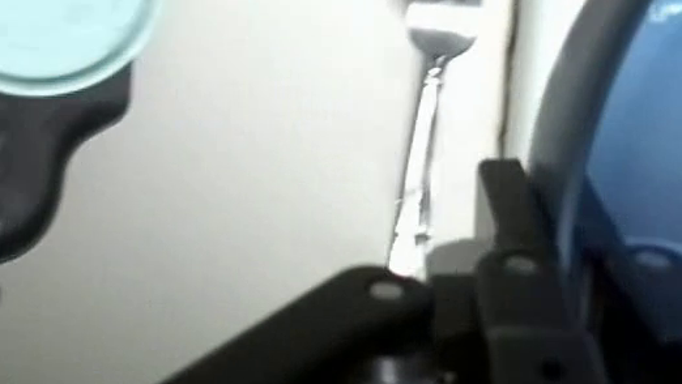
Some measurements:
sensor-to-pixel (97, 286) distance - 410 mm
3D dist pixel (423, 173) to pixel (431, 229) - 25 mm
depth to pixel (128, 137) - 383 mm
pixel (423, 173) distance from lens - 384 mm
measured depth of pixel (126, 119) - 380 mm
distance between pixel (128, 137) and pixel (129, 374) - 109 mm
pixel (290, 126) depth value - 379 mm
